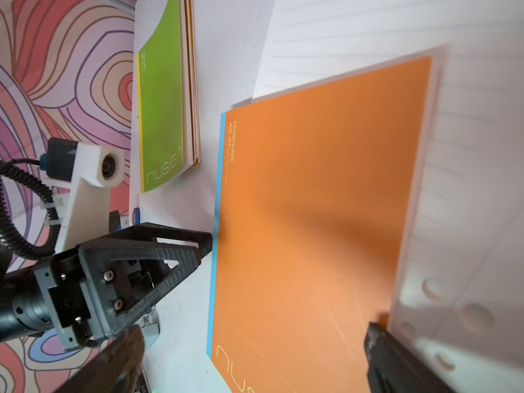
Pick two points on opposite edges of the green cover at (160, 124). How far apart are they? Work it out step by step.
Real size ≈ 21.2 cm
Opposite edges: (157, 25), (163, 183)
Apparent size = sqrt((163 - 157)^2 + (183 - 25)^2) = 158 px
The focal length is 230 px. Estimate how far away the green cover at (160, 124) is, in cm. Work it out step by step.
Distance from the camera = focal length * real size / apparent size = 230 * 21.2 / 158 = 30.9 cm
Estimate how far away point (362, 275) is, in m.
0.106
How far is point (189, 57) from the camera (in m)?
0.265
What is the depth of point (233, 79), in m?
0.198
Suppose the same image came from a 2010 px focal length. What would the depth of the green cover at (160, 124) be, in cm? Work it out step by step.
Distance from the camera = focal length * real size / apparent size = 2010 * 21.2 / 158 = 269.7 cm
